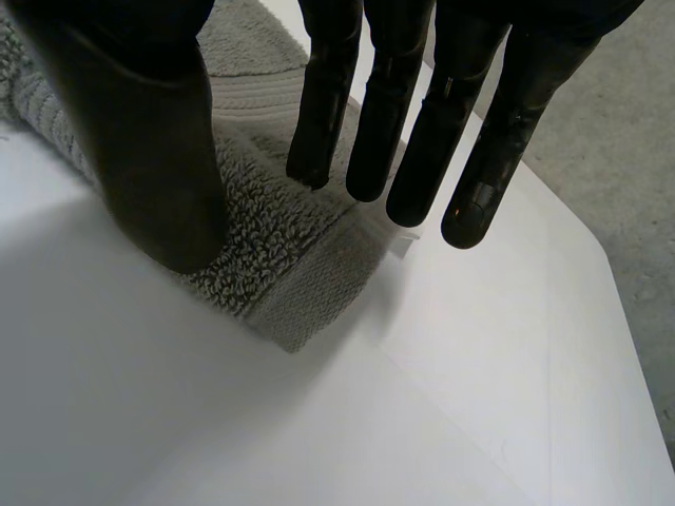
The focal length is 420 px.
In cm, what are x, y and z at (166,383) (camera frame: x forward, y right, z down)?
(10.7, -4.4, 3.5)

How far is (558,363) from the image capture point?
0.255 meters

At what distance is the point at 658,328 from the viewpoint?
63.2 cm

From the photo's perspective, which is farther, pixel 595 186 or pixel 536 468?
pixel 595 186

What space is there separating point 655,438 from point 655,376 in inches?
18.46

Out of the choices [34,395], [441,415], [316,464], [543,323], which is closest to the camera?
[34,395]

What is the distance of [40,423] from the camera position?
89 millimetres

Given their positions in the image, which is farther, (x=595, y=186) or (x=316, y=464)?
(x=595, y=186)

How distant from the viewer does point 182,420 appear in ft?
0.345

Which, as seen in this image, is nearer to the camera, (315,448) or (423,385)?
(315,448)

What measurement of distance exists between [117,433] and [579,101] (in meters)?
0.648

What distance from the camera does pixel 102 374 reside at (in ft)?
0.328

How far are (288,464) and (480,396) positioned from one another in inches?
4.00

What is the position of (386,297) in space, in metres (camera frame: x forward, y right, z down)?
(0.179, 0.023, 0.021)

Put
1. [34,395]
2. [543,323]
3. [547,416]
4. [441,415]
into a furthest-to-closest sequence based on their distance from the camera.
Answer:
[543,323], [547,416], [441,415], [34,395]

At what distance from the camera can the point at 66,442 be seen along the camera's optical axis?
9.0 centimetres

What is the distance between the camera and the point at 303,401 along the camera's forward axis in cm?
12.7

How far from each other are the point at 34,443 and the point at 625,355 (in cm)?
42.4

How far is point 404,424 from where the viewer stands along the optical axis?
5.76 inches

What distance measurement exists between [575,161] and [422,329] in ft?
1.748

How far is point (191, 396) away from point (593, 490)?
0.203 metres

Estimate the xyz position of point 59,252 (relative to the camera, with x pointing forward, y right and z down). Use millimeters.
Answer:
(108, -72, 1)

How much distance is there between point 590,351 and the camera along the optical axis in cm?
30.4
